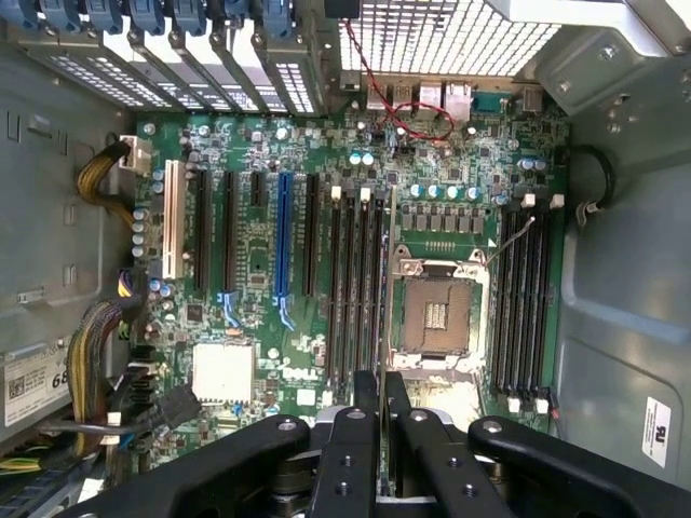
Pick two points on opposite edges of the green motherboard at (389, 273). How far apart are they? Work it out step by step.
Actual size: about 30.6 cm
Edge pixels: (150, 289), (560, 263)
Size in pixels = sqrt((560 - 150)^2 + (289 - 263)^2) = 411 px
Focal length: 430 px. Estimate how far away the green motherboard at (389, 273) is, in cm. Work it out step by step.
Distance = focal length * actual size / size in pixels = 430 * 30.6 / 411 = 32.0 cm
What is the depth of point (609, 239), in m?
0.263
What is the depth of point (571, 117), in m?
0.306
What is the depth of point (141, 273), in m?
0.310
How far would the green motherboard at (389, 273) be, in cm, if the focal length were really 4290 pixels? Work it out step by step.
Distance = focal length * actual size / size in pixels = 4290 * 30.6 / 411 = 319.4 cm
